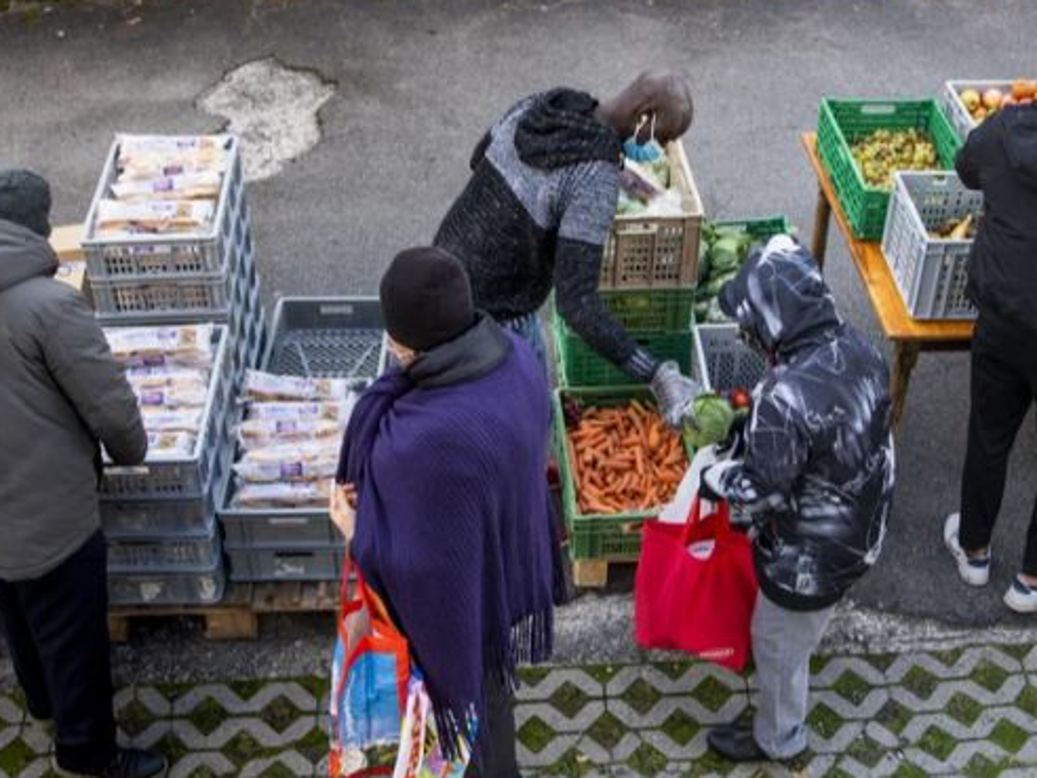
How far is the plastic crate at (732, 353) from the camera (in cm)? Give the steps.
Endpoints: (693, 362), (764, 362)
True size ~ 29.2 cm
Apparent size = 764 - 693 = 71 px
Focal length ~ 1510 px
Depth = focal length * true size / apparent size = 1510 * 29.2 / 71 = 621.0 cm
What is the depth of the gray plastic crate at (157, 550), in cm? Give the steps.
Endpoints: (108, 555), (221, 544)
True size ~ 39.7 cm
Apparent size = sqrt((221 - 108)**2 + (555 - 544)**2) = 114 px
Depth = focal length * true size / apparent size = 1510 * 39.7 / 114 = 525.9 cm
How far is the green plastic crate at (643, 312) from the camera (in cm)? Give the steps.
Endpoints: (606, 304), (695, 300)
True size ~ 35.7 cm
Apparent size = sqrt((695 - 606)**2 + (304 - 300)**2) = 89 px
Depth = focal length * true size / apparent size = 1510 * 35.7 / 89 = 605.7 cm
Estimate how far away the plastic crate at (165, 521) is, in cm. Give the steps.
Endpoints: (102, 520), (215, 518)
True size ~ 38.5 cm
Apparent size = sqrt((215 - 102)**2 + (520 - 518)**2) = 113 px
Depth = focal length * true size / apparent size = 1510 * 38.5 / 113 = 514.5 cm
